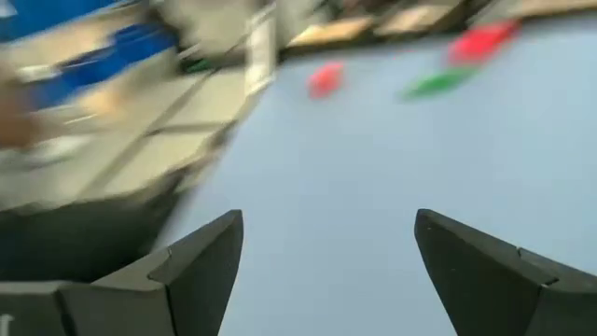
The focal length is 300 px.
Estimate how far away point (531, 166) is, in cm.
28.7
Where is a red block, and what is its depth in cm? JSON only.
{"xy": [326, 78], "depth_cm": 46.6}
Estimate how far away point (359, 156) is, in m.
0.351
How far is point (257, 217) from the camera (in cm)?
32.1
